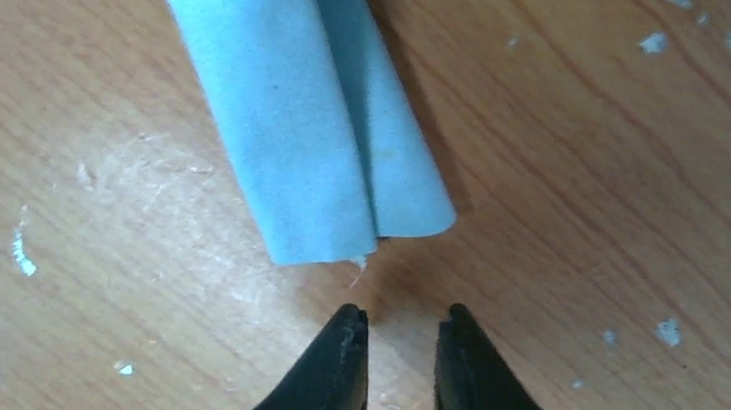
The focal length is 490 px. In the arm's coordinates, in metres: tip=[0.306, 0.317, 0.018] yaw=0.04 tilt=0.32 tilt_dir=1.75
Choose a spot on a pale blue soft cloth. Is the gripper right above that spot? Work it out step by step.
Pale blue soft cloth: pixel (330, 158)
Going straight down, the gripper lands at: (406, 305)
Error right in the picture ≈ -0.014 m
Error up in the picture ≈ 0.033 m
Picture right, in the arm's axes = (cos(yaw), sin(yaw)) = (cos(0.04), sin(0.04)) = (0.999, 0.040)
Picture up, in the arm's axes = (-sin(yaw), cos(yaw)) = (-0.040, 0.999)
Move = error right * picture right + error up * picture up = -0.014 * (0.999, 0.040) + 0.033 * (-0.040, 0.999) = (-0.015, 0.032) m
Goal = tip + move = (0.306, 0.317) + (-0.015, 0.032) = (0.291, 0.349) m
Distance to move = sqrt((-0.015)^2 + 0.032^2) = 0.035 m
Lined up (within 0.02 m)? 0.035 >= 0.02, so no
